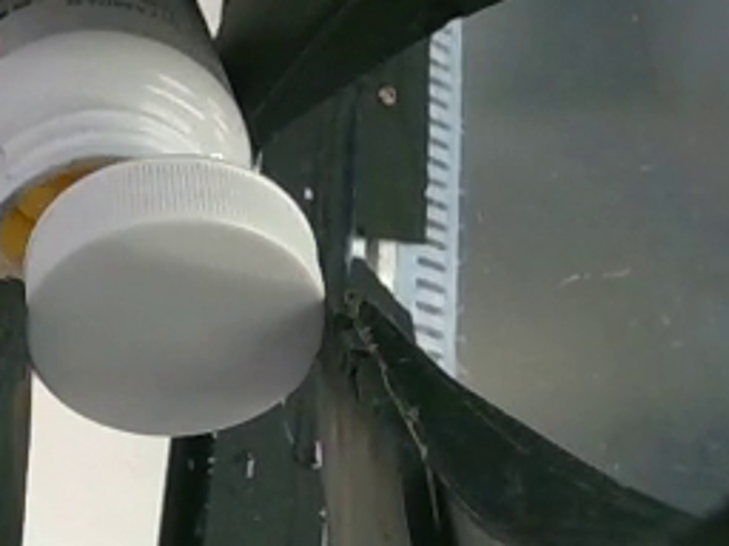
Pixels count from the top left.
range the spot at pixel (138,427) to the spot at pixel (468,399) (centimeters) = 6.2
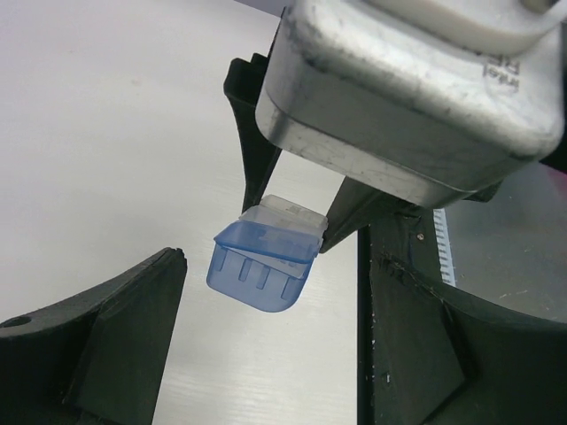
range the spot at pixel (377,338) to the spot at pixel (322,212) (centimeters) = 16.8
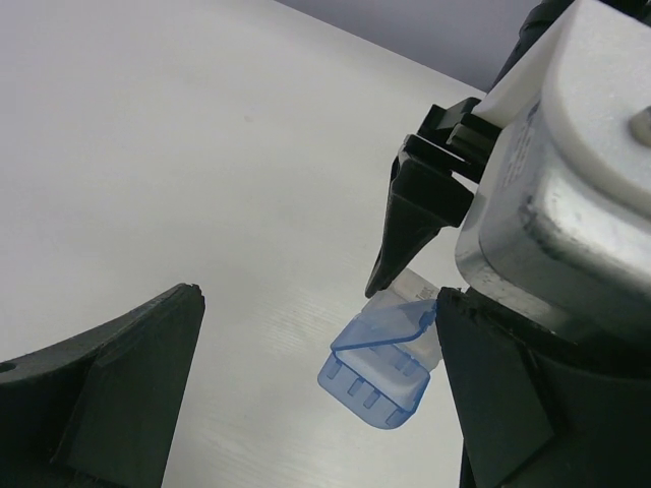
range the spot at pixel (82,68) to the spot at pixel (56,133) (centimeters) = 10.5
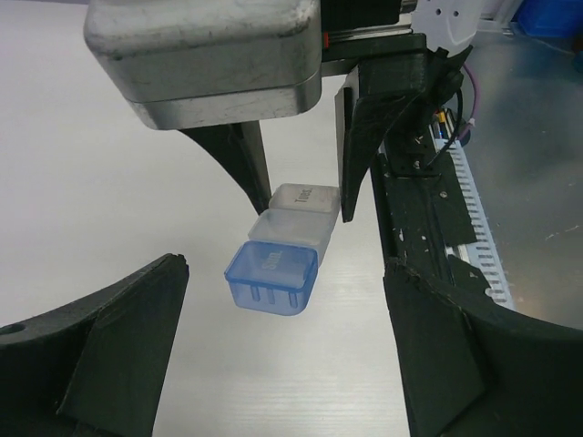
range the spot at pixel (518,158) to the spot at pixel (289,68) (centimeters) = 56.7
